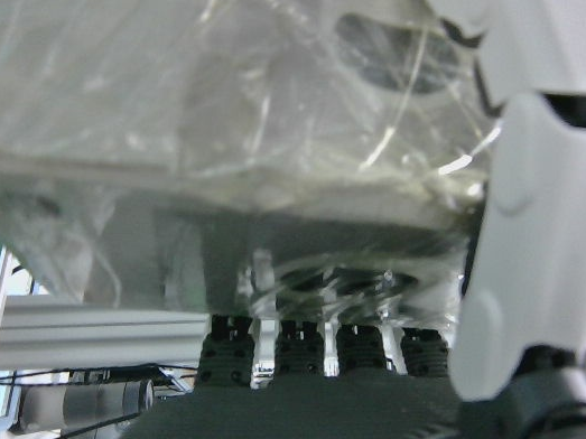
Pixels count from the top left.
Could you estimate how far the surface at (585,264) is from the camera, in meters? The depth of the surface at (585,264) is 0.065 m.
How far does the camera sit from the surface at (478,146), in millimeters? From where the picture was taken, the surface at (478,146) is about 85 mm away.
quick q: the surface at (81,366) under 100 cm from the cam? yes
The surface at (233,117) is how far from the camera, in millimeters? The surface at (233,117) sits 83 mm from the camera.
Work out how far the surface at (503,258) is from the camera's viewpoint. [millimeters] The range from the camera to the surface at (503,258) is 69 mm.
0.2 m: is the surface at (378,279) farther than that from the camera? no
